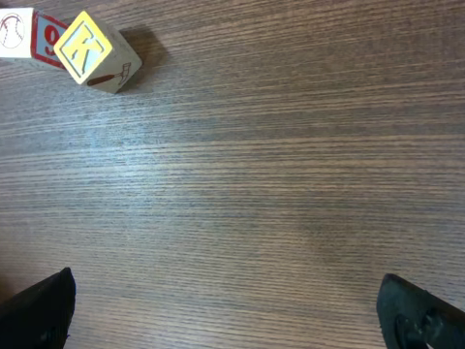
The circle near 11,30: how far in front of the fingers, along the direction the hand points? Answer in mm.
133 mm
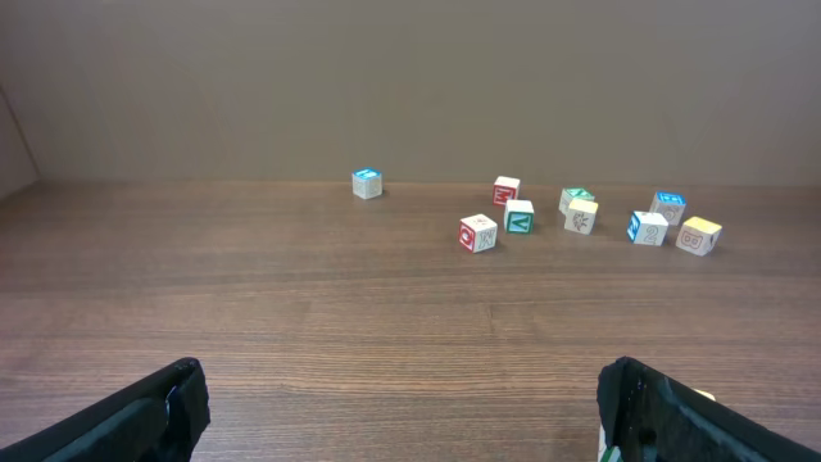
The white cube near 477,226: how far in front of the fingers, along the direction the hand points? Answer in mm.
337 mm
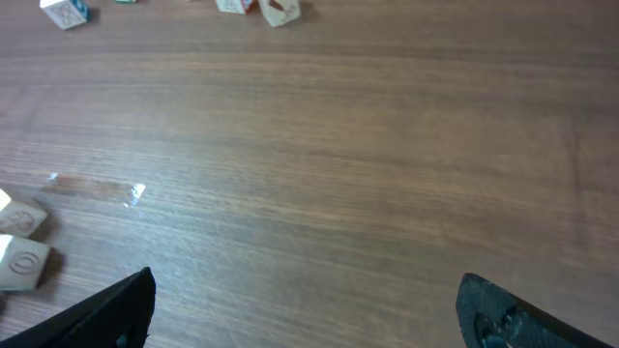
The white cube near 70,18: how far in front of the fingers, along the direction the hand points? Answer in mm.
314 mm
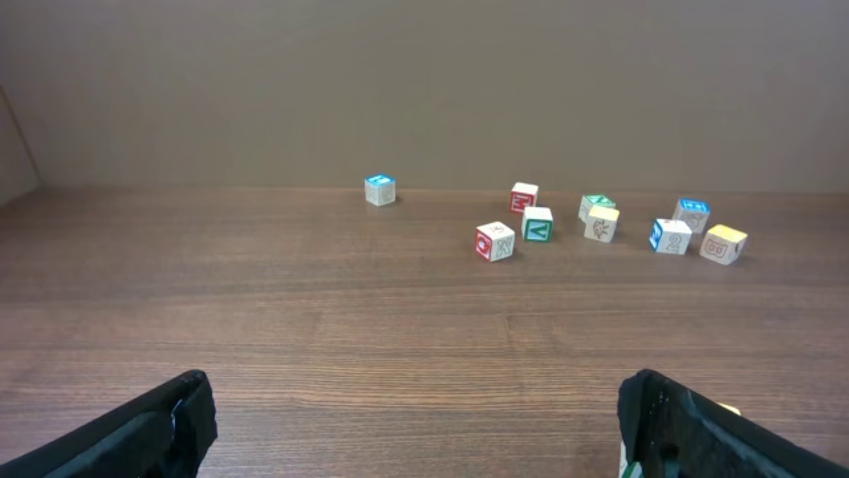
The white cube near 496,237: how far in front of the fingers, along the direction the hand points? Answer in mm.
334 mm
